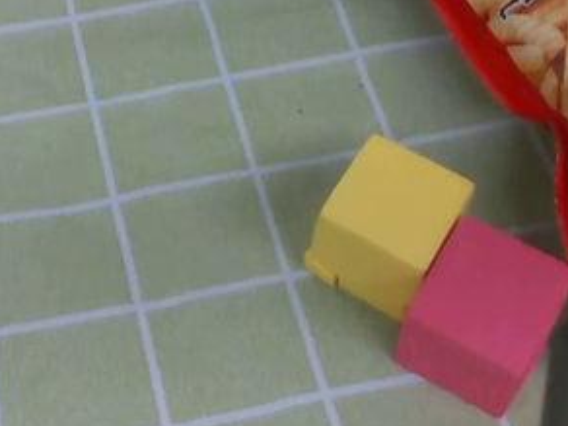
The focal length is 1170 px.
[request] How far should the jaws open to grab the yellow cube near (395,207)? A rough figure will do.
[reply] 3 centimeters
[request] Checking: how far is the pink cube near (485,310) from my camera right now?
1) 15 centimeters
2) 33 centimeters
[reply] 2
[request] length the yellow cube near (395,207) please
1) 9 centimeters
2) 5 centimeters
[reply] 2
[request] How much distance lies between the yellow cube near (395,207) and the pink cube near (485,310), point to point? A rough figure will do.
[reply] 4 centimeters
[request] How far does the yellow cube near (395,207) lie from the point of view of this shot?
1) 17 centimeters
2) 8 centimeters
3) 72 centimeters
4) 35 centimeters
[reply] 4
